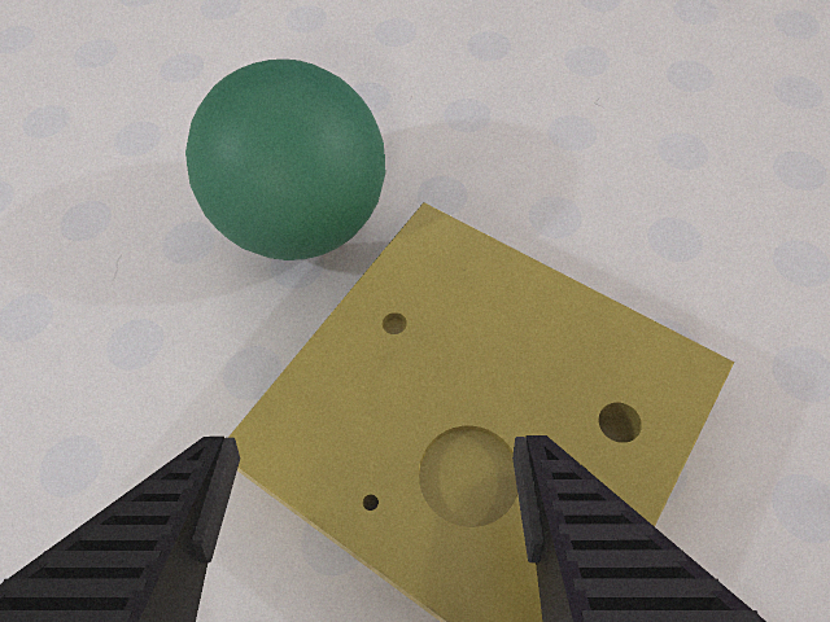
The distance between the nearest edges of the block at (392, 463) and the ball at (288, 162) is 1.2 cm.
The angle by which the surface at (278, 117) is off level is 23°.
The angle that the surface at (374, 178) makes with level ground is 83°.
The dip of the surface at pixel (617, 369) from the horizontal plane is 0°.
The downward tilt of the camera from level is 61°.
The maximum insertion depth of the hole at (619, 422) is 1.2 cm.
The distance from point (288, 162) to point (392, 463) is 9.2 cm.
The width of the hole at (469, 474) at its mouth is 2.8 cm.
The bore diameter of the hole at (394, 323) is 0.8 cm.
